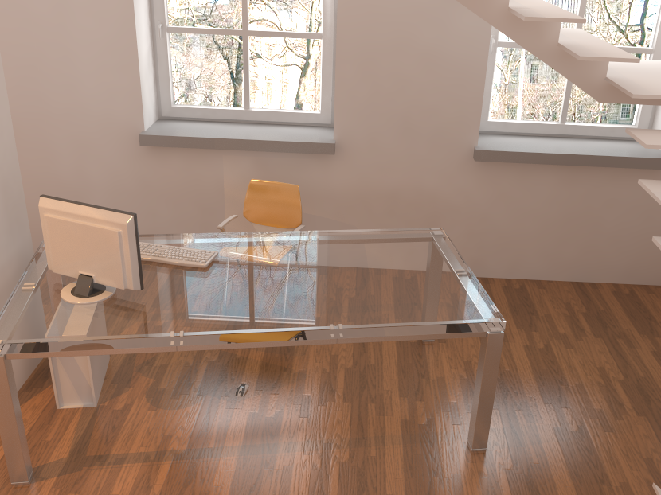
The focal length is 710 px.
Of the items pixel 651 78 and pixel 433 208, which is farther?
pixel 433 208

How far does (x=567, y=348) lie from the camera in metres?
4.38

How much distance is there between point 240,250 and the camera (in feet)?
12.5

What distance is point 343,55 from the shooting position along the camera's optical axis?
15.2 ft

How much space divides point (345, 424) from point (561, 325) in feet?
5.87

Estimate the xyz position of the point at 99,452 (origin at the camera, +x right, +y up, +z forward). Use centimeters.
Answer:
(-111, -99, 343)

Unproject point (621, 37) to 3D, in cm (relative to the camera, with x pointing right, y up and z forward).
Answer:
(270, 194, 648)

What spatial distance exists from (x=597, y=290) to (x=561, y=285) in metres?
0.26

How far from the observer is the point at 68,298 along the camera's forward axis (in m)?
3.26

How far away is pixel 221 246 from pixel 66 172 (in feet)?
6.09

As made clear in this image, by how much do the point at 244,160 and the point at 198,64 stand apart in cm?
225

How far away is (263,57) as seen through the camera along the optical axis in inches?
265

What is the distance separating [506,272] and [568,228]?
0.55m

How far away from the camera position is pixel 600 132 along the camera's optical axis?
5082 mm

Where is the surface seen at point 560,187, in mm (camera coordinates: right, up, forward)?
(1617, 423, 4927)

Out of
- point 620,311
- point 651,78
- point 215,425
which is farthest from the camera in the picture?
point 620,311

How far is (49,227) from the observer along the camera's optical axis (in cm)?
328

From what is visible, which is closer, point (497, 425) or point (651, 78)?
point (497, 425)

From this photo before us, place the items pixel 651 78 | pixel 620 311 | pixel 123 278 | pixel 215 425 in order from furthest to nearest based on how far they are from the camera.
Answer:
pixel 620 311
pixel 651 78
pixel 215 425
pixel 123 278

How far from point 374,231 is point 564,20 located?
4.92ft

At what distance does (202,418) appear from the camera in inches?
145

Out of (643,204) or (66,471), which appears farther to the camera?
(643,204)

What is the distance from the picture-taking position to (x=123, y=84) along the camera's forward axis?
479 cm
